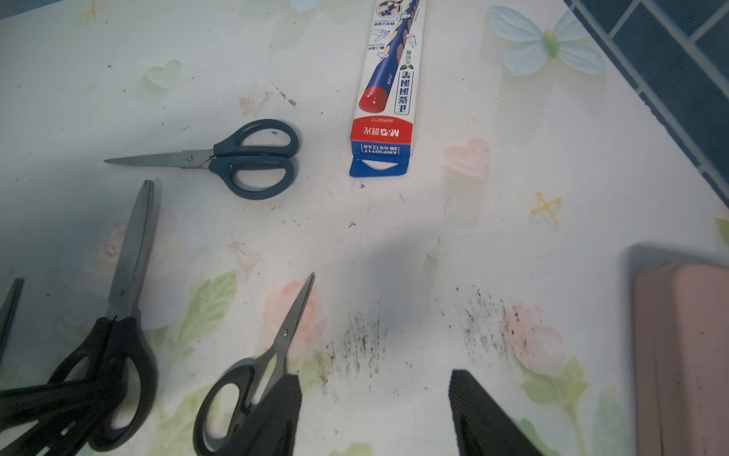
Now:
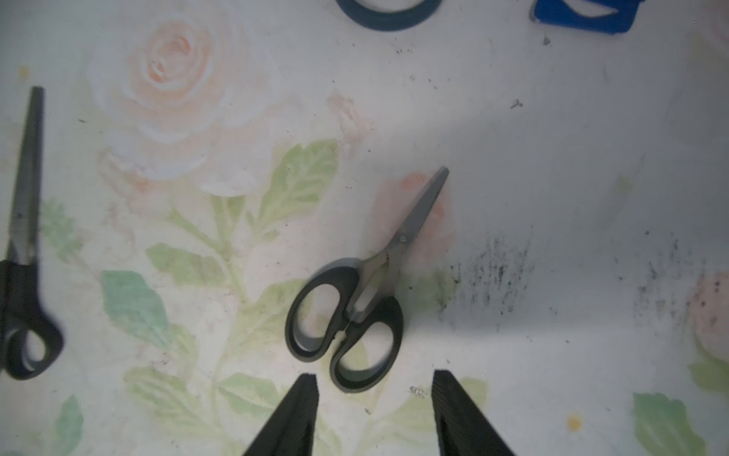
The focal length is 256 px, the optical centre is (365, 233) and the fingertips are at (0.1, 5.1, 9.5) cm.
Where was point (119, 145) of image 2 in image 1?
[74, 307]
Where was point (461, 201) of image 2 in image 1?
[326, 294]
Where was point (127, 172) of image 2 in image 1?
[77, 326]
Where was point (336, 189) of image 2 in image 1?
[236, 305]
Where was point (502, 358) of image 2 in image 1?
[379, 417]
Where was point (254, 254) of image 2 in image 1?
[173, 372]
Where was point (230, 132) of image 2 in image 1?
[159, 281]
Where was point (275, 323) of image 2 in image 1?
[189, 432]
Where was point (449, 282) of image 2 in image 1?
[326, 359]
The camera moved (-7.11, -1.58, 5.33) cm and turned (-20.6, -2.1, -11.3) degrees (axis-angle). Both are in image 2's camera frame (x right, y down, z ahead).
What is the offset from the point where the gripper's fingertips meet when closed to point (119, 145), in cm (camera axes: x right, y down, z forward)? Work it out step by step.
Match in image 1: (74, 307)
Lens distortion: small, but non-square pixels can throw off triangulation
Depth by eye ≈ 14.3 cm
Right of the camera ≈ -13.8 cm
Down from the camera ≈ -4.6 cm
Offset = (right, down, depth) - fingertips = (-13.8, -4.6, 14.3) - (0.1, 5.1, 9.5) = (-13.9, -9.7, 4.8) cm
Between the fingers? no
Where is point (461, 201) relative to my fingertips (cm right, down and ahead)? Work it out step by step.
Match in image 1: (326, 294)
Lens distortion: small
Without the rotation = (326, 294) rotated by (20.6, 2.1, 11.3) degrees = (334, 193)
Parallax in x = 334 - 461 = -127 px
Pixels from centre = 334 - 365 = -31 px
Depth = (focal length · move right - pixels from centre · move ahead) / parallax = (256 · (-7.11) - (-31) · 5.33) / (-127) = (-1820.16 - (-165.23)) / (-127) = -1654.93 / (-127) = 13.0 cm
Right of the camera = (x - centre x) · depth / focal length = (461 - 365) · 13.0 / 256 = 4.9 cm
Down from the camera = (y - centre y) · depth / focal length = (201 - 233) · 13.0 / 256 = -1.6 cm
Offset = (right, down, depth) - fingertips = (4.9, -1.6, 13.0) - (0.1, 5.1, 9.5) = (4.8, -6.7, 3.5) cm
Between the fingers? no
